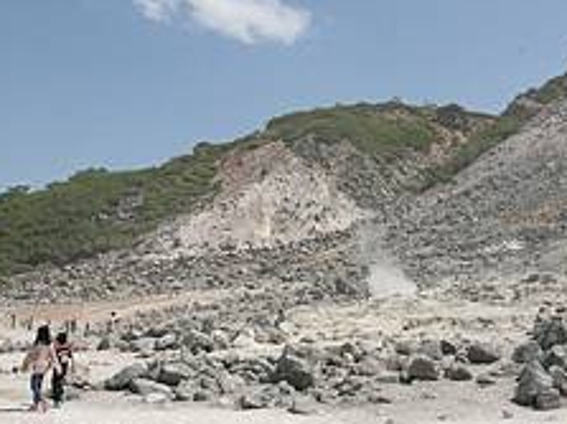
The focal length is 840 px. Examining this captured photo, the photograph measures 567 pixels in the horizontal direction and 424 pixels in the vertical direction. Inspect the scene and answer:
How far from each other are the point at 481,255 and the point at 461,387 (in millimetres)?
23310

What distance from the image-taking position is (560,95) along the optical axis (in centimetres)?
7471

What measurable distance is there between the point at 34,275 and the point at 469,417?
4768cm

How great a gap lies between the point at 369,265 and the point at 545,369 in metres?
26.6

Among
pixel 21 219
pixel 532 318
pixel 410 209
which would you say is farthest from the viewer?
pixel 21 219

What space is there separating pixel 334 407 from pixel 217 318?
49.3 feet

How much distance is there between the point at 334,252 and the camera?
48854mm

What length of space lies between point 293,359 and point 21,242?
51.2 meters

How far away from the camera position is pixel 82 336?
29.4 metres

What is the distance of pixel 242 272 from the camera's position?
4700 centimetres

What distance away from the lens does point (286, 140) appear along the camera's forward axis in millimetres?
75762

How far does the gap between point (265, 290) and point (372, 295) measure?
707cm

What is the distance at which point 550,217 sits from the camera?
4237 cm

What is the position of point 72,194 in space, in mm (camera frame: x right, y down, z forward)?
(-18308, -1597, 74585)

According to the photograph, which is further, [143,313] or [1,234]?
[1,234]

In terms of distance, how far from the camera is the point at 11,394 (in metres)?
17.1

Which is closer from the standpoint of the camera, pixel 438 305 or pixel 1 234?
pixel 438 305

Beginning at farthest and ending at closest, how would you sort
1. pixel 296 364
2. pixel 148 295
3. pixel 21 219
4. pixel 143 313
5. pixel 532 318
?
pixel 21 219 → pixel 148 295 → pixel 143 313 → pixel 532 318 → pixel 296 364

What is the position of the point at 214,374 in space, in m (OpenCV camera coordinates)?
(-1.36, 3.28, 17.25)

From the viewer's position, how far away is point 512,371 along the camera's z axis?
54.7 feet

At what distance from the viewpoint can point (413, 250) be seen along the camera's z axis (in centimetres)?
4435

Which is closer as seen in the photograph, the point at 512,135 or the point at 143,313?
the point at 143,313

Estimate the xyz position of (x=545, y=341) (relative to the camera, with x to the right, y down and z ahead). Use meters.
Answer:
(5.60, 2.76, 17.83)
